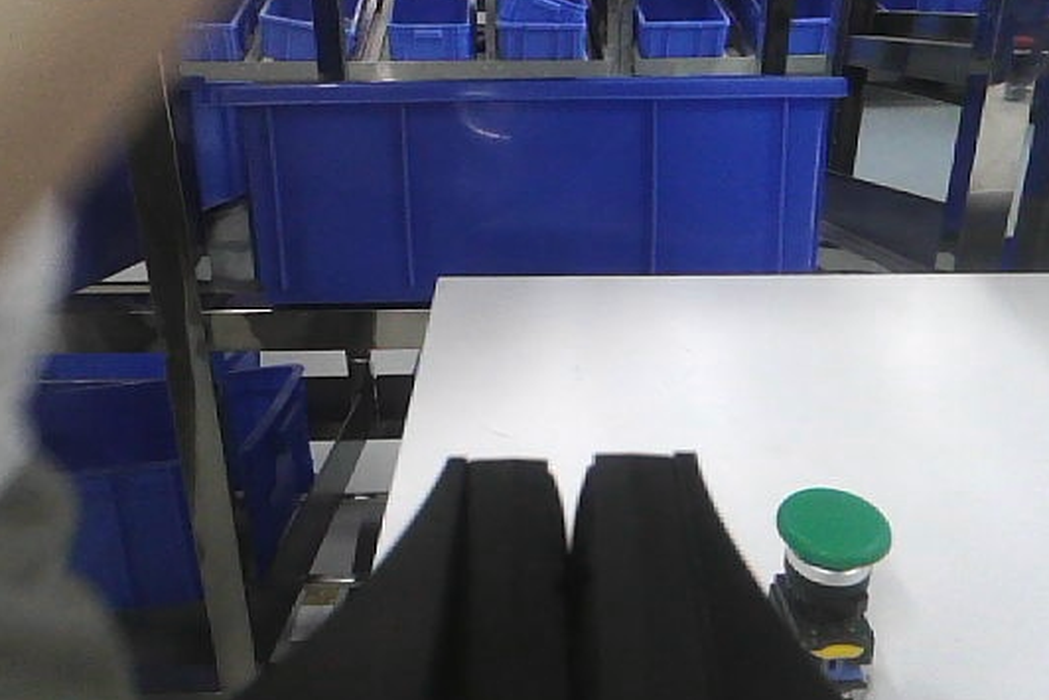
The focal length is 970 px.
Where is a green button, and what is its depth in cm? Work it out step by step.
Location: (839, 533)
Opposite edges: (777, 528), (888, 528)
Span in the image = 888 - 777 = 111 px
Physical span ≈ 3.6 cm
Distance from the camera = focal length · physical span / span in the image = 970 · 3.6 / 111 = 31.5 cm
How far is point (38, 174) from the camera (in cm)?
26.7
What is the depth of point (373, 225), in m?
0.751
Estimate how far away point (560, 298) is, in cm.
65.7
